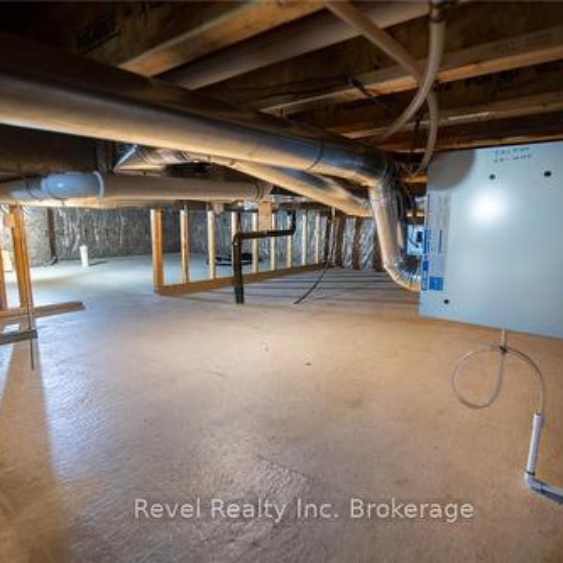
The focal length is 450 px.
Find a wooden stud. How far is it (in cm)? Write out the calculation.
Position in the image: (22, 261)
Opposite edges: (16, 205), (31, 327)
Size in pixels = √((31 − 16)² + (327 − 205)²) = 123 px
Real size ≈ 104.1 cm
Distance = focal length × real size ÷ size in pixels = 450 × 104.1 ÷ 123 = 380.9 cm
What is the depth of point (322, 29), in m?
1.627
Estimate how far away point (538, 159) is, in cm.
184.4
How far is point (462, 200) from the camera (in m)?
2.007
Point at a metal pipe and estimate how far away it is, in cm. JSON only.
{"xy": [176, 125], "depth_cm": 163.5}
